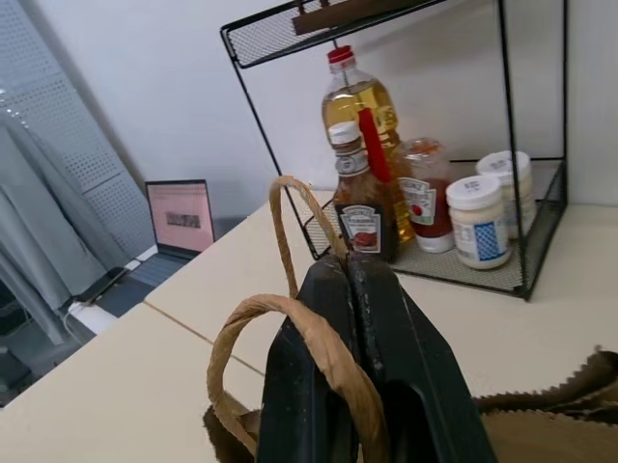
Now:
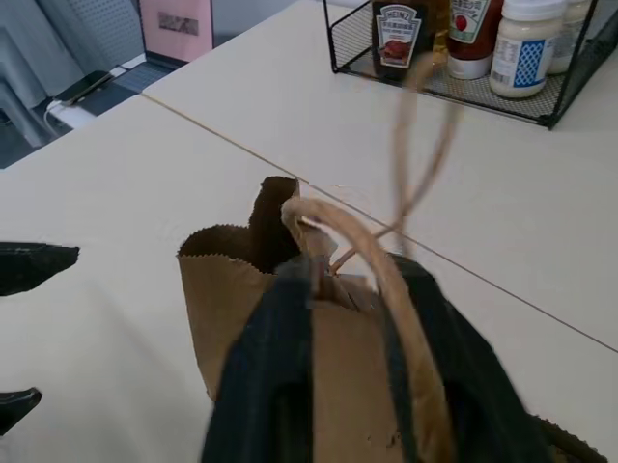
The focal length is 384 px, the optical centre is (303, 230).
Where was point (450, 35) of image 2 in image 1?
[411, 218]
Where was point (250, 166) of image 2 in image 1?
[241, 378]
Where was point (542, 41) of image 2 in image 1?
[491, 223]
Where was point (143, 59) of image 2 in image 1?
[155, 250]
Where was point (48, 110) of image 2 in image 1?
[69, 312]
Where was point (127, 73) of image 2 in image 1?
[141, 266]
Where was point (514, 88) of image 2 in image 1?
[481, 261]
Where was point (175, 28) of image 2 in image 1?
[180, 223]
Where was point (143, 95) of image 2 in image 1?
[145, 302]
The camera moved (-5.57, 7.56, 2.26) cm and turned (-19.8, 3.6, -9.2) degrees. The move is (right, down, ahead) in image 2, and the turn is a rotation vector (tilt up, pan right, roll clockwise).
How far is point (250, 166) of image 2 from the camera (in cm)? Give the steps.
In image 1: (241, 378)
Lens distortion: small
Corrected for the turn = (241, 378) rotated by (19.8, -3.6, 9.2) degrees = (209, 227)
Disparity in y = 227 - 166 = 61 px
Pixels from centre = 227 - 230 = -3 px
Depth = (focal length * move down - pixels from centre * move ahead) / disparity = (384 * 7.56 - (-3) * 2.26) / 61 = (2903.04 - (-6.78)) / 61 = 2909.82 / 61 = 47.7 cm
